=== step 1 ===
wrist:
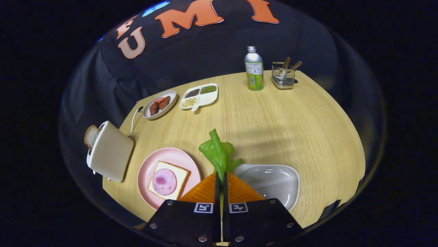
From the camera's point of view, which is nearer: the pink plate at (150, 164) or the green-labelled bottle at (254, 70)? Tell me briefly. The pink plate sits closer.
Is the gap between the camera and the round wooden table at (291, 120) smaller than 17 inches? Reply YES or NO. YES.
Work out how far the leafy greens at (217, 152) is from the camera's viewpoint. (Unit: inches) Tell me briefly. 6.3 inches.
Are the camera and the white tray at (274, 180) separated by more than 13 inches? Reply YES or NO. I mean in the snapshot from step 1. NO.
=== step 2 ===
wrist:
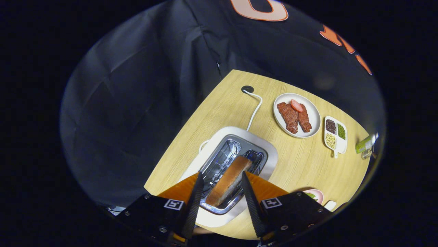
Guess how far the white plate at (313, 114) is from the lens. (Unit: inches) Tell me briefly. 13.4 inches from the camera.
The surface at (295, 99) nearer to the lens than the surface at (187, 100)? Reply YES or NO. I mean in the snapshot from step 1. YES.
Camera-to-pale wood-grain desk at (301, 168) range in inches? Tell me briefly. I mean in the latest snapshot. Roughly 10.8 inches from the viewpoint.
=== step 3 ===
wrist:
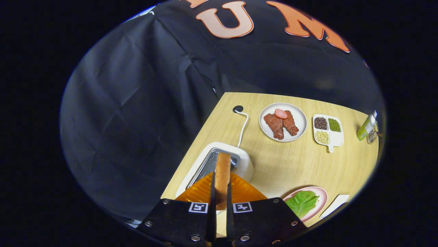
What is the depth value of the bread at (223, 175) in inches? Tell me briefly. It's about 4.6 inches away.
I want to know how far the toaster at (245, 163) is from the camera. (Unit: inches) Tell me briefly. Approximately 8.7 inches.
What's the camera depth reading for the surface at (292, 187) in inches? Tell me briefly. About 10.3 inches from the camera.
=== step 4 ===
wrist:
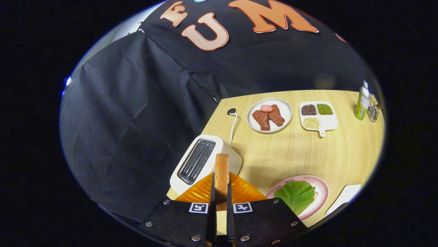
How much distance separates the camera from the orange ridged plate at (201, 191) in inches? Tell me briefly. It's about 3.6 inches away.
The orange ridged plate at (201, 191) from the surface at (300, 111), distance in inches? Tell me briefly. approx 18.2 inches
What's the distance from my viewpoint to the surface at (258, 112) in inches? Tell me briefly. Maybe 19.2 inches.
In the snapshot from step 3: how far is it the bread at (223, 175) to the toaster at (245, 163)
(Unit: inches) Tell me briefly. I get 4.6 inches.
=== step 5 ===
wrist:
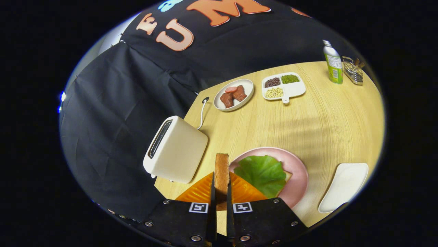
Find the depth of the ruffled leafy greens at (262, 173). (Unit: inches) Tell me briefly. Close to 8.3 inches.
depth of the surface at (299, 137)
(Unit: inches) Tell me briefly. Depth: 9.0 inches.
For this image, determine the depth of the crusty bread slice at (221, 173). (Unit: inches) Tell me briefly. The crusty bread slice at (221, 173) sits about 4.7 inches away.
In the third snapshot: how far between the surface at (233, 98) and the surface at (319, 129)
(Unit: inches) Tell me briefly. Estimated: 19.6 inches.
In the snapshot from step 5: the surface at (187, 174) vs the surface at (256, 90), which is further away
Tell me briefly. Farther: the surface at (256, 90)
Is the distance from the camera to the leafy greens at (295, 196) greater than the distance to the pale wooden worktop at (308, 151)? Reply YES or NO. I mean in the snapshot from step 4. NO.
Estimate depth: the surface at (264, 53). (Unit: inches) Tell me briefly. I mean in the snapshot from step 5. That's 18.4 inches.
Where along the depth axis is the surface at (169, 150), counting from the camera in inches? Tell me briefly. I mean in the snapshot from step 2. Roughly 15.5 inches.
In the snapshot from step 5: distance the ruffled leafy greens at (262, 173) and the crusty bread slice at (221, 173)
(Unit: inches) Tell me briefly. I'd say 5.3 inches.
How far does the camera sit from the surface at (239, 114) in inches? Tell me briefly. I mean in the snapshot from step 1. The surface at (239, 114) sits about 13.1 inches away.
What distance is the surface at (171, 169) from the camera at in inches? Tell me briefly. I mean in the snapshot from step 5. Estimated at 11.1 inches.
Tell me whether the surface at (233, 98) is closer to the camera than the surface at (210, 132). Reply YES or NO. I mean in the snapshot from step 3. NO.
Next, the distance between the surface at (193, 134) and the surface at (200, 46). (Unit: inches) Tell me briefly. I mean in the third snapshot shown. About 33.2 inches apart.
